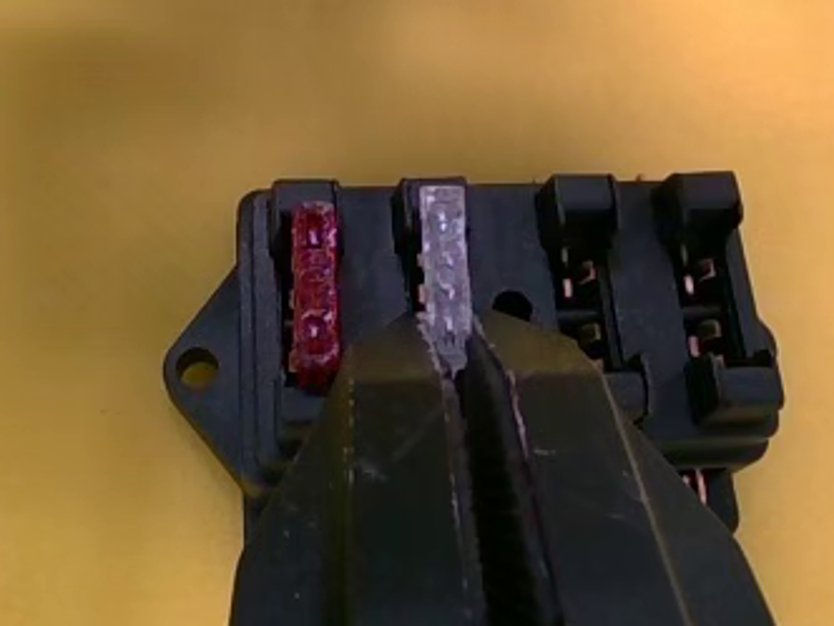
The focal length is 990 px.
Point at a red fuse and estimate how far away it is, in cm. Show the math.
Position in the image: (315, 232)
Edges: (315, 204), (315, 390)
Size in the image = 390 - 204 = 186 px
Real size: about 2.1 cm
Depth = focal length * real size / size in the image = 990 * 2.1 / 186 = 11.2 cm
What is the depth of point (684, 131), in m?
0.152
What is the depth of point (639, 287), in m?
0.120
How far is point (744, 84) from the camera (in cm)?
15.6
